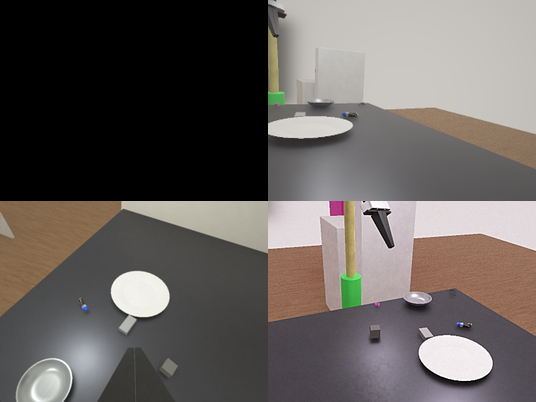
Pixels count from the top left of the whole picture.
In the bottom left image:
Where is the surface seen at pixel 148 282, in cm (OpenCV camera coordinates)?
(5.1, -7.1, 55.5)

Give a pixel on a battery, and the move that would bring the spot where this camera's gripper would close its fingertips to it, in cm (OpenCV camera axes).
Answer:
(83, 304), offset (-15.3, -4.5, 30.0)

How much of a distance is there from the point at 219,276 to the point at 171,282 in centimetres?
21.5

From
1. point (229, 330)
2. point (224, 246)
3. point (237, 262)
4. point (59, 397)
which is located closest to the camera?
point (59, 397)

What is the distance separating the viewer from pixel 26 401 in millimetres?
312

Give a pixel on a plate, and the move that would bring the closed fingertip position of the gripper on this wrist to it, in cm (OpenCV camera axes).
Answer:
[140,294], offset (2.0, -8.0, 36.1)

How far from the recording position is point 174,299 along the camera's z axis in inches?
20.78

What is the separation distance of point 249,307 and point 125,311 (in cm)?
44.7

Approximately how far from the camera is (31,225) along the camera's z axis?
7.376ft

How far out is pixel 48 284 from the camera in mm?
509

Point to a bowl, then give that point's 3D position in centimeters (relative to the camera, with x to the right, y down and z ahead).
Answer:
(45, 382), at (-19.9, 18.2, 34.2)

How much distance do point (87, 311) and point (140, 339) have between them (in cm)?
18.0

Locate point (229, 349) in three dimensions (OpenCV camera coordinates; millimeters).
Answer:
(276, 138, 441)

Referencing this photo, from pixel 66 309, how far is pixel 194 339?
392 millimetres

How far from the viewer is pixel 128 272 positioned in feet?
1.916

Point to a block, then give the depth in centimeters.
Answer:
(127, 324), 43.4 centimeters

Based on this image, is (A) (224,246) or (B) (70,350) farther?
(A) (224,246)

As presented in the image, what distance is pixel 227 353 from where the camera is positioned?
433 mm

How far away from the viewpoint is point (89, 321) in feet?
1.460

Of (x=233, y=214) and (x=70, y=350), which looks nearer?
(x=70, y=350)

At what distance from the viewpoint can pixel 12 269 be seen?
172.3 cm
